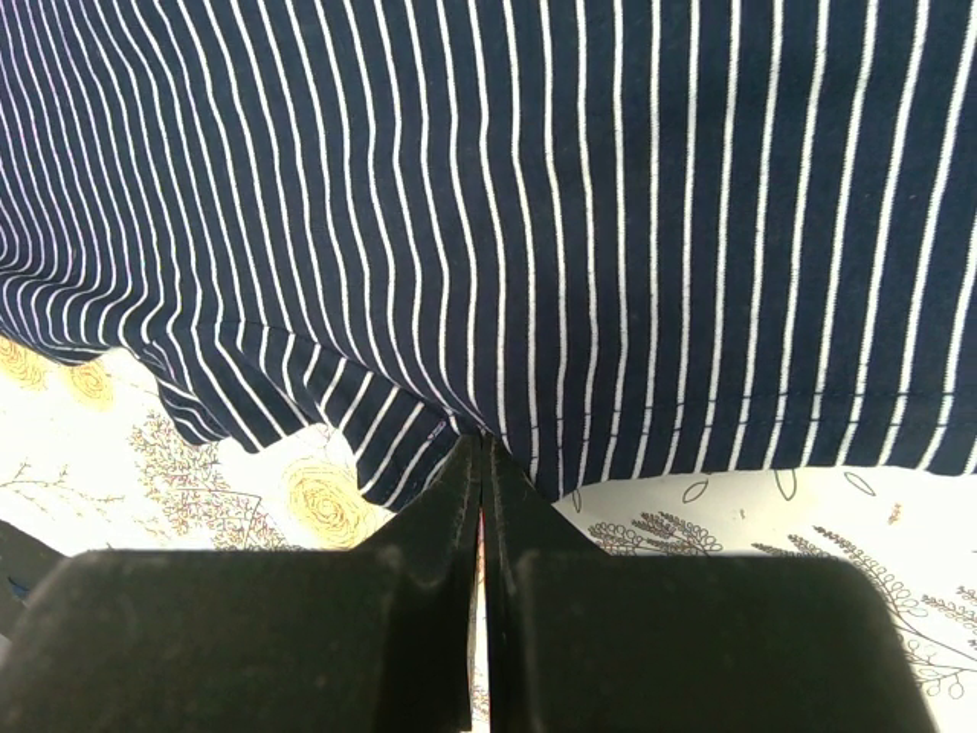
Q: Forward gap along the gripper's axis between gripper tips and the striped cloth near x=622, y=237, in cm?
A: 1.3 centimetres forward.
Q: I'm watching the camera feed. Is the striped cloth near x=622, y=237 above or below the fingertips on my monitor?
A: Above.
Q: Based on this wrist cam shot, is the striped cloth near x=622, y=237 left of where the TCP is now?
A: nope
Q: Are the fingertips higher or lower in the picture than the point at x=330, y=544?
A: Higher.
